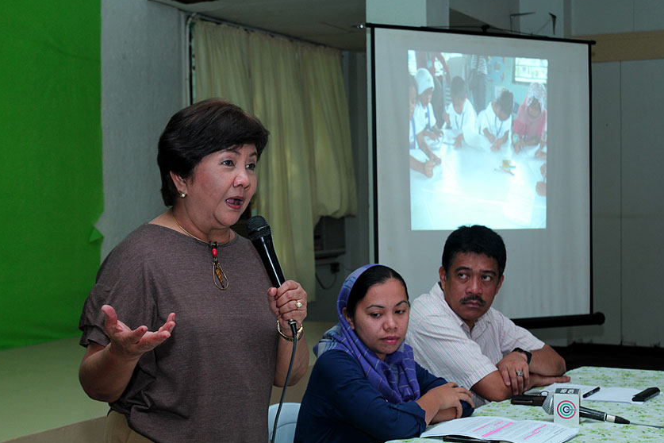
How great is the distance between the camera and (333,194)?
6480mm

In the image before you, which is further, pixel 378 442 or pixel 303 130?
pixel 303 130

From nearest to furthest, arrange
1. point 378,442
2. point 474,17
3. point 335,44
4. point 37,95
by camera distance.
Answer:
point 378,442
point 37,95
point 474,17
point 335,44

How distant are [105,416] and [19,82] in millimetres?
2239

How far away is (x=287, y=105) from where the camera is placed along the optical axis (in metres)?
6.12

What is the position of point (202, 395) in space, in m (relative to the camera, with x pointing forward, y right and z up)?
(1.47, -0.25, -0.34)

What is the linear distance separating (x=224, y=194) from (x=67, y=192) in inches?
135

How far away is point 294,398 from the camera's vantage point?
156 inches

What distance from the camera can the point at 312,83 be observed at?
6.43m

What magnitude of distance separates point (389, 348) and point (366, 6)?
338 centimetres

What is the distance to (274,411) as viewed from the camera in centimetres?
197

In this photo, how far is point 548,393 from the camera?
6.85ft

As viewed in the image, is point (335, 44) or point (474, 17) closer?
point (474, 17)

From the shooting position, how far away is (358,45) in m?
6.70

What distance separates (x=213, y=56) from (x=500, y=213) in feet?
8.23

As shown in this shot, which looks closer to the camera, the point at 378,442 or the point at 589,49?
the point at 378,442

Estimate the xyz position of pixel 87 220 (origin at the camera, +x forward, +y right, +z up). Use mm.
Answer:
(4790, -1557, 8)

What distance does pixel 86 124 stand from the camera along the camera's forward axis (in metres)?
4.77

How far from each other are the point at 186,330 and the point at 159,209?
4.11 meters

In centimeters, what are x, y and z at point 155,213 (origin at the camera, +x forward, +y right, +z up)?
(536, -126, 5)

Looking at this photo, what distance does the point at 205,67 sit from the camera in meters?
5.56

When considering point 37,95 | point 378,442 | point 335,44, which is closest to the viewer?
point 378,442

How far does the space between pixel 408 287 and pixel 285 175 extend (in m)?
2.18
